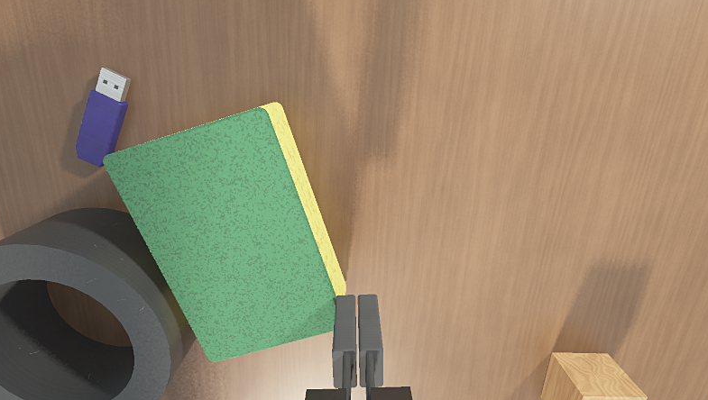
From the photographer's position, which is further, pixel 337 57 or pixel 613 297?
pixel 613 297

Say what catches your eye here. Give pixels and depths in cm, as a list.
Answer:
- cube [590,390]: 21.1 cm
- sponge [234,231]: 17.2 cm
- plug [103,117]: 18.9 cm

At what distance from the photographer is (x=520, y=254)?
22.0 centimetres

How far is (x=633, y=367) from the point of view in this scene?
0.246 meters

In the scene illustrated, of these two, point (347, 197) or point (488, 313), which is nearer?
point (347, 197)

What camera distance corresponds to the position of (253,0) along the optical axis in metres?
0.179

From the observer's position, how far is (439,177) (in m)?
0.206

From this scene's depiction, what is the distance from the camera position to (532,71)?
18.8cm

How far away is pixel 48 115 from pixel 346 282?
17.9 cm

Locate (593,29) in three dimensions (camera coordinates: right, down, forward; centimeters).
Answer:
(11.6, -8.3, 18.2)

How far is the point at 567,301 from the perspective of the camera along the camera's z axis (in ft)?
0.755

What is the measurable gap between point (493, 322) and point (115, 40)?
0.259 m

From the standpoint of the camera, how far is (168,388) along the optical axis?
0.251 metres

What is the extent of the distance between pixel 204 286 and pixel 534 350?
207mm

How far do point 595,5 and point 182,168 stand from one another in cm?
20.5

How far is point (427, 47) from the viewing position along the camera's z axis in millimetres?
185

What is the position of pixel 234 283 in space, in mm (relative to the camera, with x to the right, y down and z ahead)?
(-57, 40, 181)
